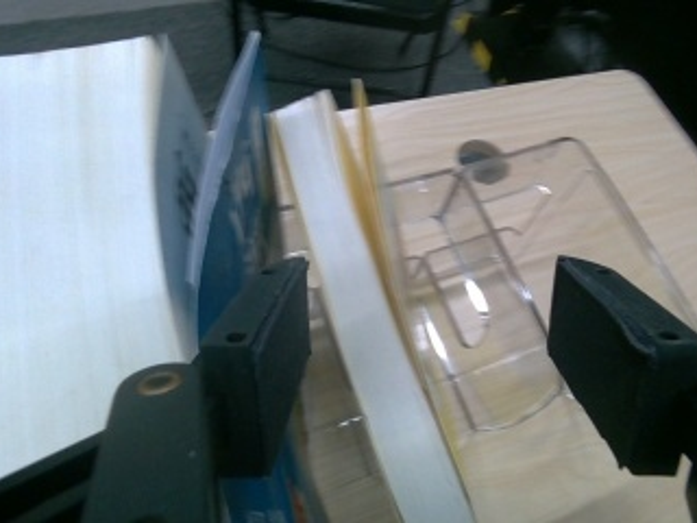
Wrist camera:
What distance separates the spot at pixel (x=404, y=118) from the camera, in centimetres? 45.0 cm
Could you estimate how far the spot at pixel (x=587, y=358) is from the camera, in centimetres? 8.3 cm
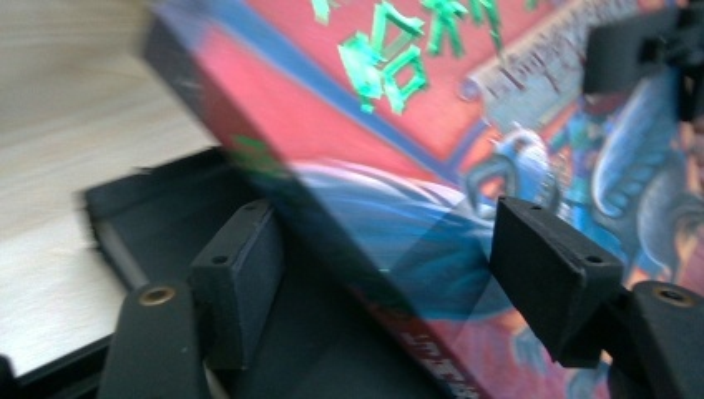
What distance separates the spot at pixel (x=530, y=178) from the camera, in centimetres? 11.6 cm
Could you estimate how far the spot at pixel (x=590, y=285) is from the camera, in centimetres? 6.0 cm
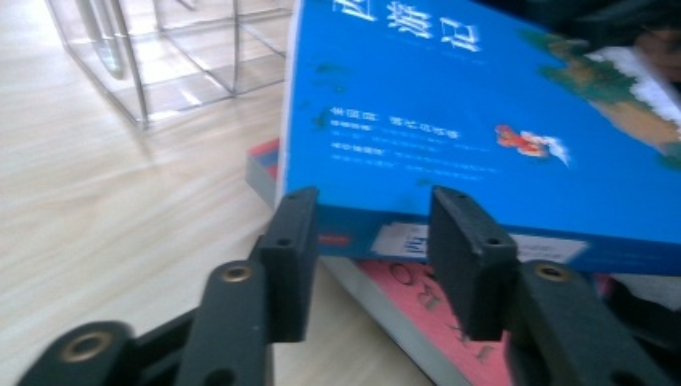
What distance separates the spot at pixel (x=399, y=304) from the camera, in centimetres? 14.4 cm
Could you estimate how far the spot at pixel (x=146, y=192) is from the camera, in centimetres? 21.3 cm
